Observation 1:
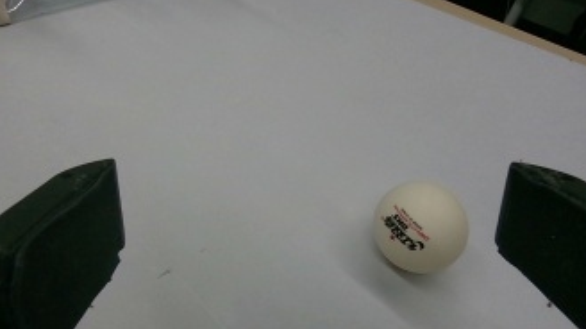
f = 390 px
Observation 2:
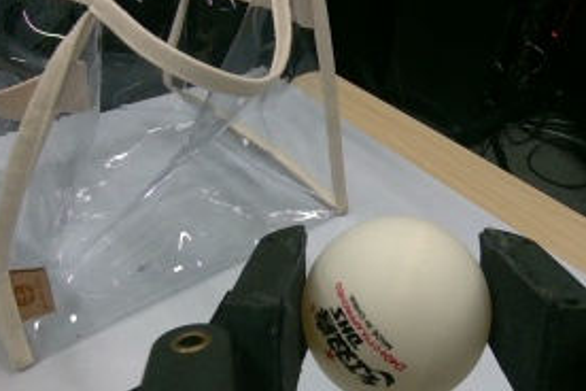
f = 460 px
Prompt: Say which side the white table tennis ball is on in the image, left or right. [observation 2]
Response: Right

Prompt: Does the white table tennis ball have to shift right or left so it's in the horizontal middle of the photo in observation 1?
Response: Left

